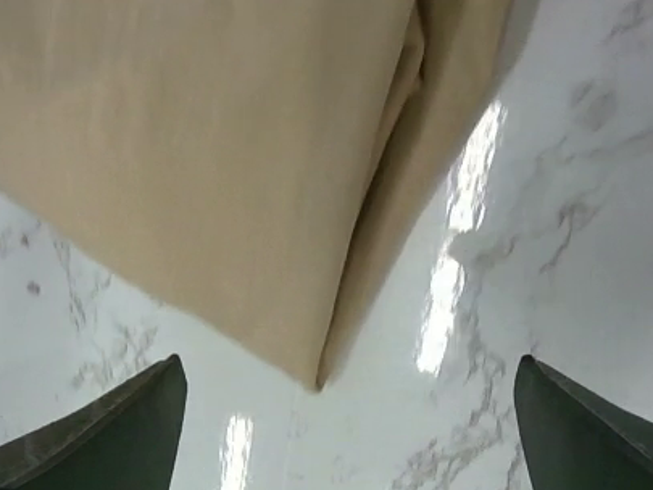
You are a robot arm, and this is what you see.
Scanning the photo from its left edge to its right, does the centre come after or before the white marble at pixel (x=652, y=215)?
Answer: before
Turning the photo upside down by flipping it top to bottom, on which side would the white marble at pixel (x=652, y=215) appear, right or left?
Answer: right
